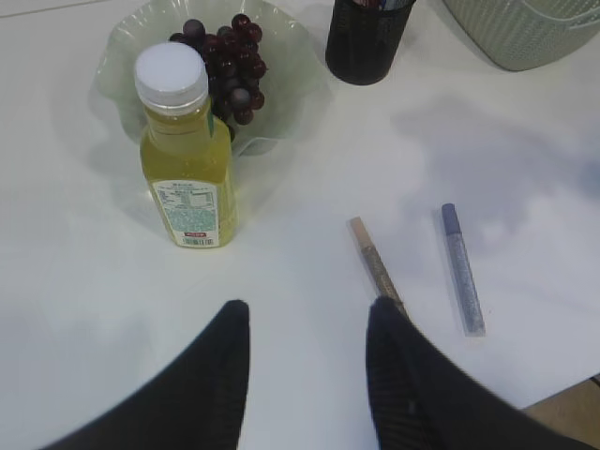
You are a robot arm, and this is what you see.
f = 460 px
The distance from the camera to the bottle near (186, 142) is 296 mm.
To fit around the bottle near (186, 142), the fingers should spread 60 mm.
